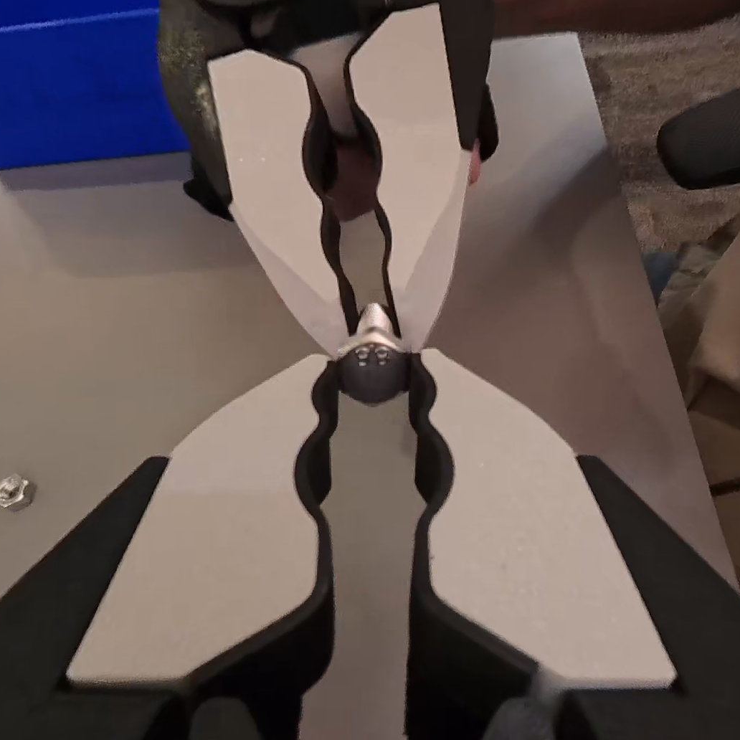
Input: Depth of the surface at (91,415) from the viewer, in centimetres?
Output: Approximately 32.9 centimetres.
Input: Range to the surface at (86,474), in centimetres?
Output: About 30.9 centimetres from the camera.
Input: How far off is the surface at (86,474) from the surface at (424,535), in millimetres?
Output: That's roughly 282 millimetres.
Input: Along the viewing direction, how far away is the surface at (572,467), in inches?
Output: Close to 3.6 inches.
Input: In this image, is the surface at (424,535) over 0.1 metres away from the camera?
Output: No.
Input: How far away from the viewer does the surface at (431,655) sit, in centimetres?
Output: Around 7.1 centimetres.
